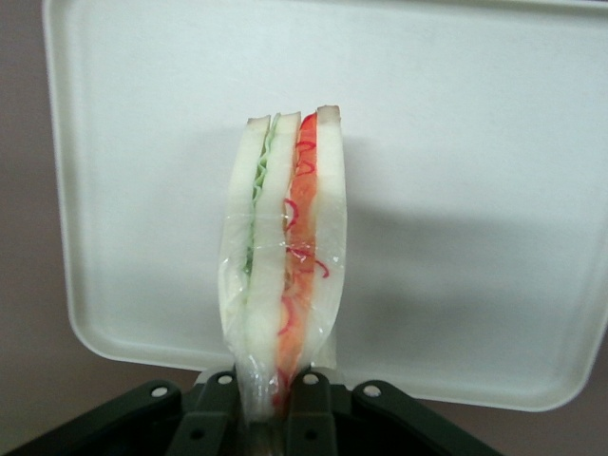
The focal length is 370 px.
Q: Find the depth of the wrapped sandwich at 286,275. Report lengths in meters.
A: 0.134 meters.
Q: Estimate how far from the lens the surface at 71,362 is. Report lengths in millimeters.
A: 299 millimeters.
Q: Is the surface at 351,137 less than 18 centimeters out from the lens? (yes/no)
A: No.
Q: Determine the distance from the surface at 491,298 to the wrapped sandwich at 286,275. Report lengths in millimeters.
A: 183 millimeters.
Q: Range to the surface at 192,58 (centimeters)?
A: 22.7 centimeters.
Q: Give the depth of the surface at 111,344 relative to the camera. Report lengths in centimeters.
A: 28.7 centimeters.
